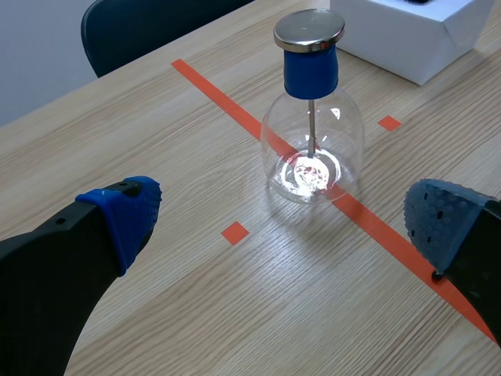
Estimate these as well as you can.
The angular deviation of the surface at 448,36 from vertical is 3 deg.
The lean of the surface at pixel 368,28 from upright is 2 deg.
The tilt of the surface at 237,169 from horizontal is 0 deg.
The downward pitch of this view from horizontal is 52 deg.
